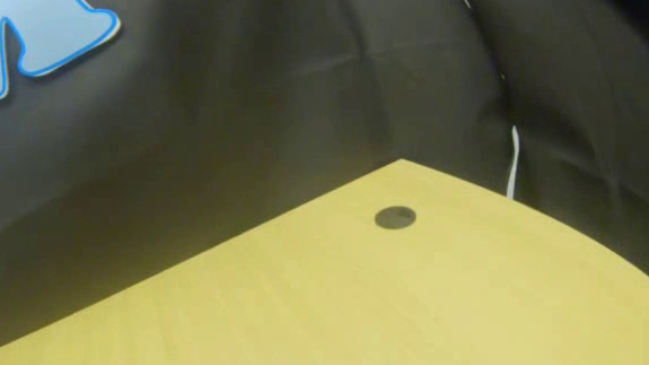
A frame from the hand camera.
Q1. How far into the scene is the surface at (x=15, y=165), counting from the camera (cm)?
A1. 36.3 cm.

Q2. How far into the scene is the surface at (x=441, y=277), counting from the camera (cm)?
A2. 34.6 cm.

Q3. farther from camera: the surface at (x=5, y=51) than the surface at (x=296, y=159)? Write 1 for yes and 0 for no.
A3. 0

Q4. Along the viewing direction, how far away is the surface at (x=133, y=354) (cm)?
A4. 31.2 cm.

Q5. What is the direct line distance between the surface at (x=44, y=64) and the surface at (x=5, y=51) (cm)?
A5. 6.4 cm.

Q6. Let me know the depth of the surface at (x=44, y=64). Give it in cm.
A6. 35.3 cm.

